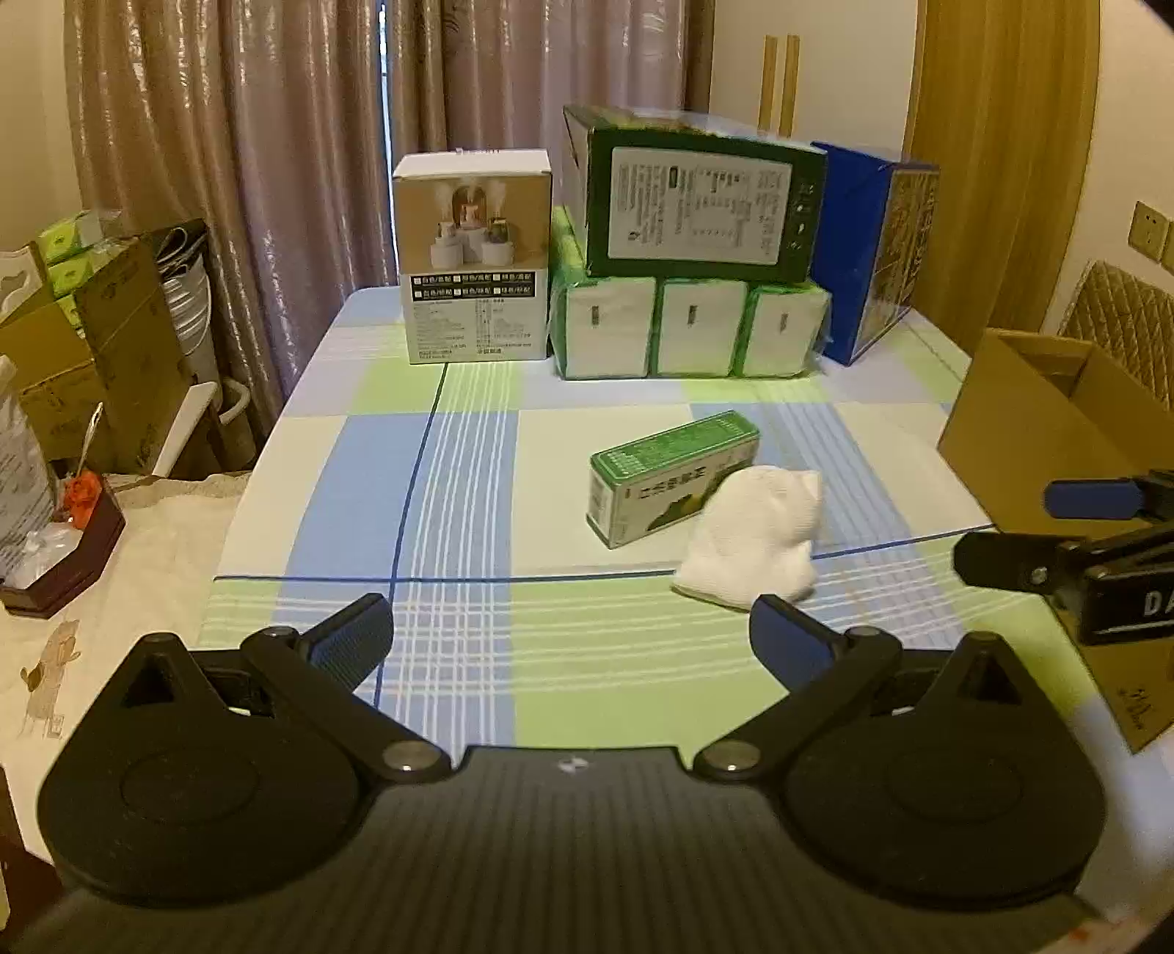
### Estimate the true distance between the small green carton near <654, 481> and the blue carton near <878, 200>. Use inches.
~14.5 inches.

### How long is the small green carton near <654, 481> in reality? Use inches.
~4.8 inches.

### The cardboard box near <470, 213> or the small green carton near <654, 481>: which one is farther away from the camera?
The cardboard box.

